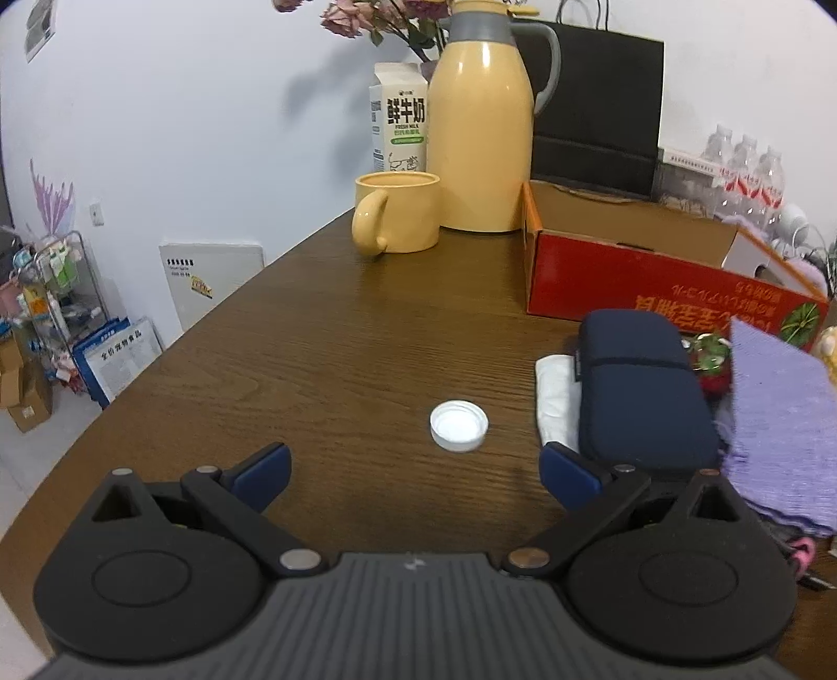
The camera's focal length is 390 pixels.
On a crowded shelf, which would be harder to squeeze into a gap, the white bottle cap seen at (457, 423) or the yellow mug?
the yellow mug

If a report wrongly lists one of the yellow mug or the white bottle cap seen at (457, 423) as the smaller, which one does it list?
the yellow mug

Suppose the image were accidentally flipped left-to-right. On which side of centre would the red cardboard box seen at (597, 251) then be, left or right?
left

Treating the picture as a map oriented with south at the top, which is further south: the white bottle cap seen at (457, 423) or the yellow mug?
the yellow mug

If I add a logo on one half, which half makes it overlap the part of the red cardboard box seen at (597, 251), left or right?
right

